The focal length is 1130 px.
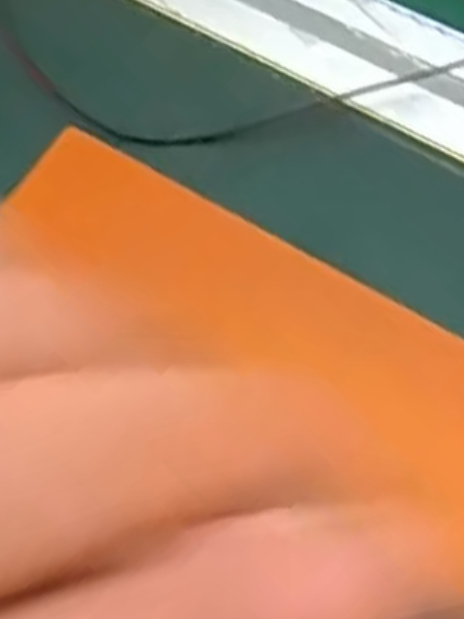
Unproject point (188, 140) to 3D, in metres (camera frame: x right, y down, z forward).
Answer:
(-0.014, -0.053, 0.350)

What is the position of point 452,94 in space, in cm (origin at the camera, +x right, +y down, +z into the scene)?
(6.9, -6.7, 34.8)

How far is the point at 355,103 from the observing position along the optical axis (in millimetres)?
348

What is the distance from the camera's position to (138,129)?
35.1 centimetres

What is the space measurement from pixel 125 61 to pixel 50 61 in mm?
36

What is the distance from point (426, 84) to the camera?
347 mm

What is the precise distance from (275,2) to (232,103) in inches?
1.83

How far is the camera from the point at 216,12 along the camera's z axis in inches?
14.87

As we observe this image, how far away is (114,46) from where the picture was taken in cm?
35.7

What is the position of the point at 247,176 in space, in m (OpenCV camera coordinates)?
(0.005, -0.042, 0.349)

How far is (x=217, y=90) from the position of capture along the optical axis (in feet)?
1.143

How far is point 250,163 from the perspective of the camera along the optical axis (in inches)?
13.76

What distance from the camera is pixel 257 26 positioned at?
372 mm

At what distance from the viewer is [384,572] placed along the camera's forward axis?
100 millimetres
